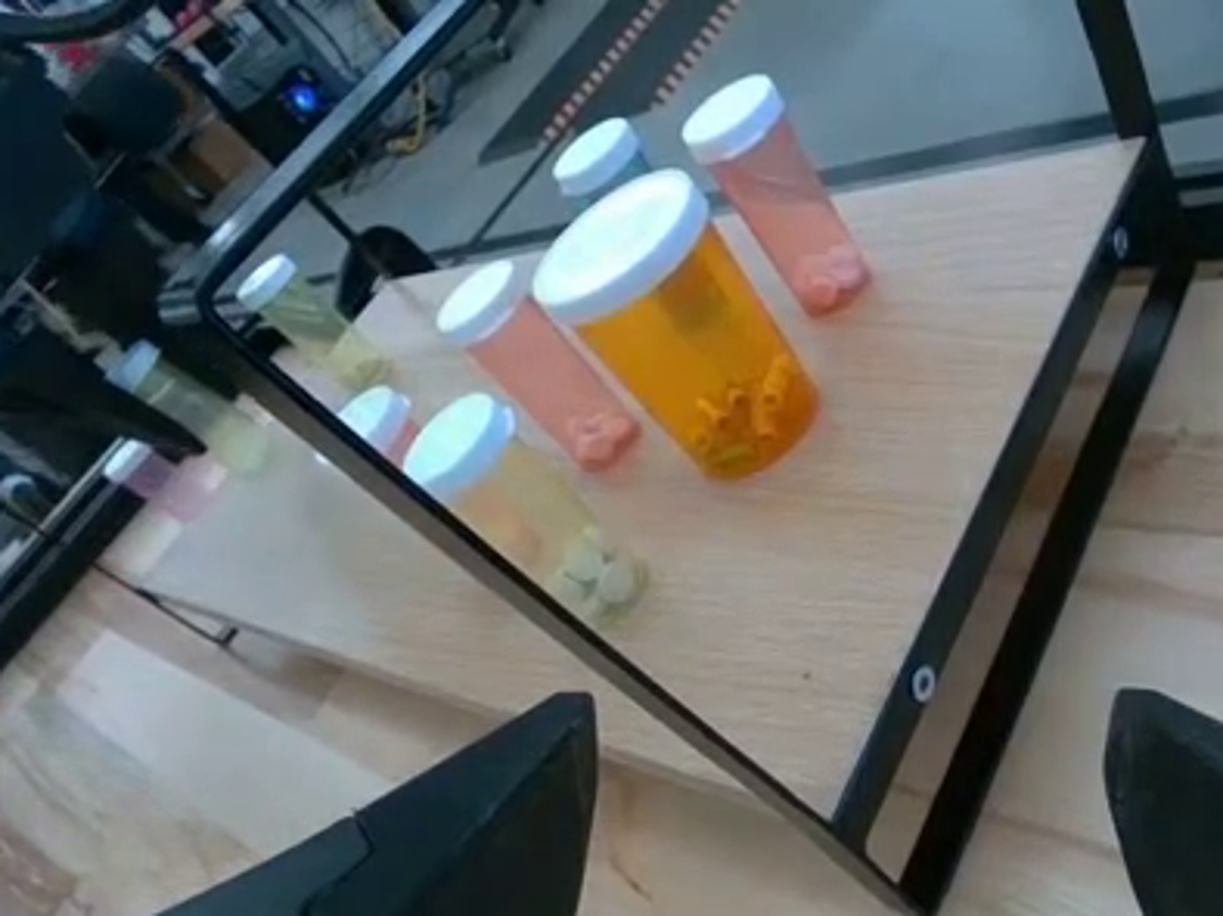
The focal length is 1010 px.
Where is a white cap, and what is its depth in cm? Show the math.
Pixel: (631, 237)
Edge pixels: (546, 309), (694, 186)
Apparent span = sqrt((694 - 546)^2 + (309 - 186)^2) = 192 px
Physical span ≈ 4.2 cm
Depth = focal length * physical span / apparent span = 1010 * 4.2 / 192 = 22.1 cm
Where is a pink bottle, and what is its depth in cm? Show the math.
Pixel: (740, 138)
Edge pixels: (717, 90), (830, 311)
Apparent span = sqrt((830 - 717)^2 + (311 - 90)^2) = 248 px
Physical span ≈ 6.4 cm
Depth = focal length * physical span / apparent span = 1010 * 6.4 / 248 = 26.1 cm
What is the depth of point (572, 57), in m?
2.455
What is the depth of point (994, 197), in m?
0.276
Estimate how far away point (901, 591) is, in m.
0.208
